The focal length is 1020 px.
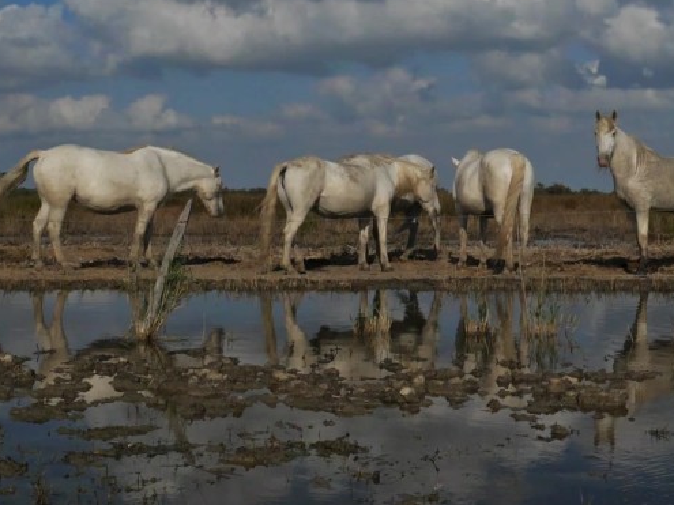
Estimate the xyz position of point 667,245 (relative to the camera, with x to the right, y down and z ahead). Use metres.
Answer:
(7.60, -0.16, 23.28)

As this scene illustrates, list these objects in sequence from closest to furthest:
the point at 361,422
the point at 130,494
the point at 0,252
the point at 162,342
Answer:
the point at 130,494, the point at 361,422, the point at 162,342, the point at 0,252

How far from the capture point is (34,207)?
32.3 m

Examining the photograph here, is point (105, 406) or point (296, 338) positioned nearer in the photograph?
point (105, 406)

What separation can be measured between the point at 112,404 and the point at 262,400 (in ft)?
3.92

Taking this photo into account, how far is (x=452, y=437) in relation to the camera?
7.24 meters

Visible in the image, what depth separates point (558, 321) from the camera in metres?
12.2

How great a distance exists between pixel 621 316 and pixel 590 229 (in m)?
17.3

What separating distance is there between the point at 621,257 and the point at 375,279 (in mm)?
5882

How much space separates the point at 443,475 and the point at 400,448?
0.60 meters

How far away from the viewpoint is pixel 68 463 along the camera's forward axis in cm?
654

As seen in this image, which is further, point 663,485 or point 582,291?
point 582,291

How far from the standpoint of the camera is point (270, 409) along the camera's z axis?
318 inches

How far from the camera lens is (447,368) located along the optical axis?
31.7 ft

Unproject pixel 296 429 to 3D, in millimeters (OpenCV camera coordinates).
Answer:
(-297, 1289, 7415)

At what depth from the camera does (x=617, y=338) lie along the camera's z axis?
11.6 m

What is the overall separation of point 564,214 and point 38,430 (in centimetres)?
2535

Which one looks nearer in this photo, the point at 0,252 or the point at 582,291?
the point at 582,291

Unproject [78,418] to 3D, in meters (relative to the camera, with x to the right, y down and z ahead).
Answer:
(-1.95, 1.25, 7.71)

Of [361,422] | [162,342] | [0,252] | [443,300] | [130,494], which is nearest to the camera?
[130,494]

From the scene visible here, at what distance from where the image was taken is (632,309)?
46.0 ft

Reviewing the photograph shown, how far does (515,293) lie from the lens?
50.2 feet

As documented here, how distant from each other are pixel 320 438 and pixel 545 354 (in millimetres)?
4050
